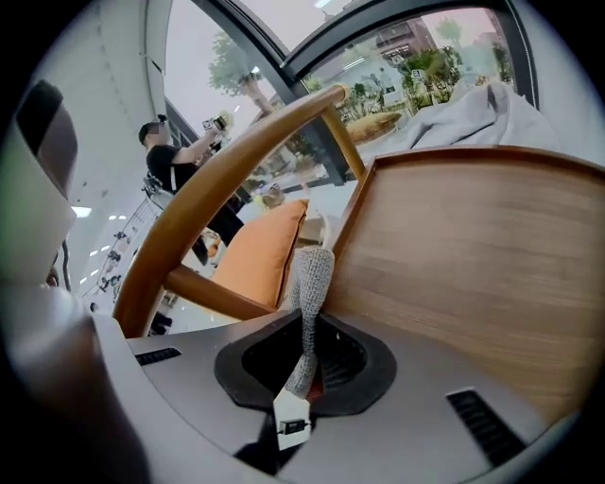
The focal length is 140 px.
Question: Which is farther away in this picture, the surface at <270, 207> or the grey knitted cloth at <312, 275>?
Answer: the surface at <270, 207>

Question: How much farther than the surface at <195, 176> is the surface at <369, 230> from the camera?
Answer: 0.075 meters

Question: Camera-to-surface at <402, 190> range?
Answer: 0.146 meters

